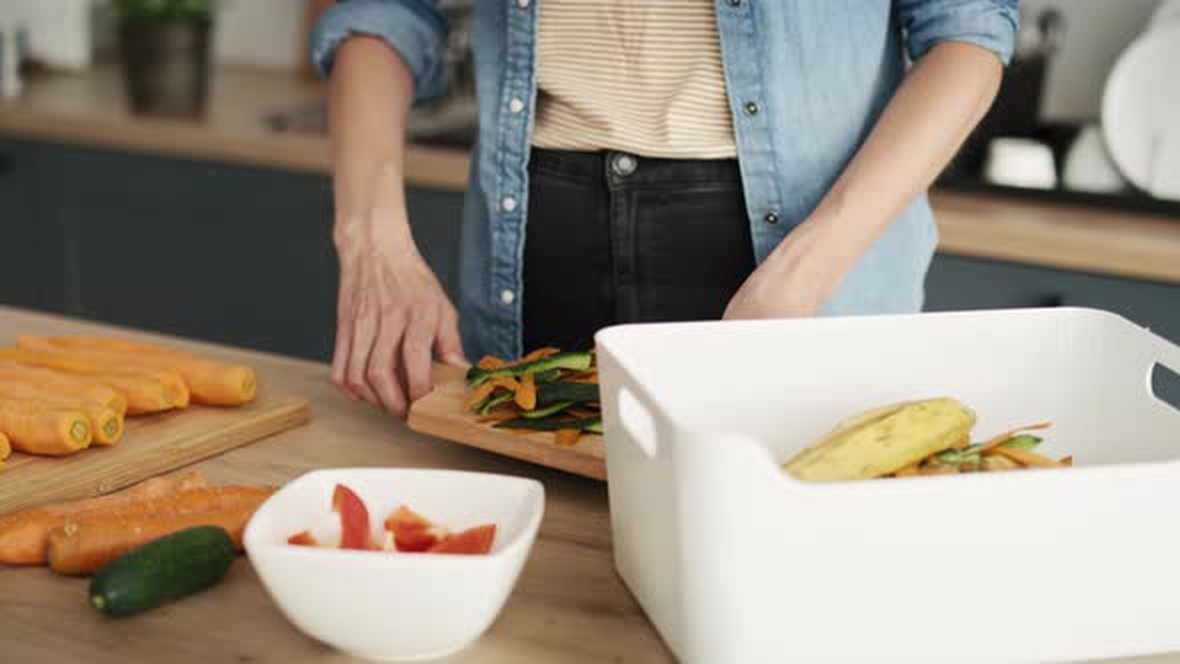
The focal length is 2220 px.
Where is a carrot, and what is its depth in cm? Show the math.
Pixel: (167, 359)
Edge pixels: (21, 337), (257, 391)
Apparent size = √((257 − 21)² + (391 − 337)²) = 242 px
Real size ≈ 17.9 cm
Depth = focal length × real size / apparent size = 2220 × 17.9 / 242 = 164.2 cm
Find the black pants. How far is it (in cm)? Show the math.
Pixel: (629, 243)
Edge pixels: (525, 269), (745, 215)
Apparent size = √((745 − 525)² + (269 − 215)²) = 227 px
Real size ≈ 18.4 cm
Depth = focal length × real size / apparent size = 2220 × 18.4 / 227 = 179.9 cm
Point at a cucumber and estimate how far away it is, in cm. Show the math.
Pixel: (163, 571)
Edge pixels: (91, 601), (233, 543)
Apparent size = √((233 − 91)² + (601 − 543)²) = 153 px
Real size ≈ 9.1 cm
Depth = focal length × real size / apparent size = 2220 × 9.1 / 153 = 132.0 cm
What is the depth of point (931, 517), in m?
1.201
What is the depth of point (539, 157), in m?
1.823
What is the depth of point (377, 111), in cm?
179.7
